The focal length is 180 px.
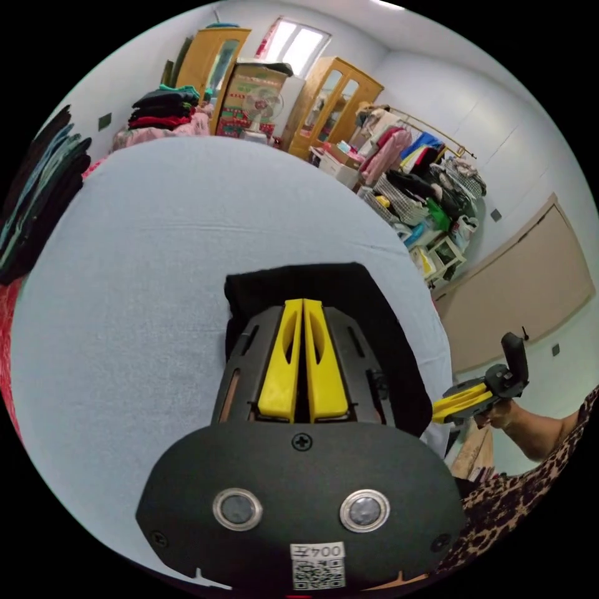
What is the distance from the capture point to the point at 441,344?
0.350 m

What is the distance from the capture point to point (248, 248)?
0.843ft

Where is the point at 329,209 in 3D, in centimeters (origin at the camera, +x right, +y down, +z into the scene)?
(7.2, -24.2, 40.3)

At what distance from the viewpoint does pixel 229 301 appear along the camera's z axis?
201mm

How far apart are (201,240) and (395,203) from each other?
1.378 meters

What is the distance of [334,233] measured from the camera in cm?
36.0

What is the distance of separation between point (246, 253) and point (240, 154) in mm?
429

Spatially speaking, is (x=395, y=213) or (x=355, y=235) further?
(x=395, y=213)

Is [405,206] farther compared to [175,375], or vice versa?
[405,206]

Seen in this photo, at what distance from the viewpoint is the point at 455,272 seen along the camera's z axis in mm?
1321

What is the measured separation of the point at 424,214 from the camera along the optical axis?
1.102 m

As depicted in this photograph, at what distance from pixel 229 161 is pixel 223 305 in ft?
1.449

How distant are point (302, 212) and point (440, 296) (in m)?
2.089

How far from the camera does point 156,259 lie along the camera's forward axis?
0.190 metres

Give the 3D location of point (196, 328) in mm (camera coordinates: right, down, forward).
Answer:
(-118, 26, 180)

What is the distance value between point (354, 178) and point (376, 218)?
1.855 metres

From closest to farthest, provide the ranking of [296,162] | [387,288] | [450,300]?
[387,288] → [296,162] → [450,300]

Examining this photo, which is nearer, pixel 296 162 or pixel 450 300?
pixel 296 162

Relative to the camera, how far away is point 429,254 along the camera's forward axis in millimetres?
1393

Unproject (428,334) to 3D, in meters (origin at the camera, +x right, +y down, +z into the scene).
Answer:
(0.291, 0.066, 0.339)

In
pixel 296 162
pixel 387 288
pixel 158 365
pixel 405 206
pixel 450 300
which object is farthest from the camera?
pixel 450 300

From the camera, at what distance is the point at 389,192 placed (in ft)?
3.576

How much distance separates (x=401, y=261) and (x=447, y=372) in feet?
1.018
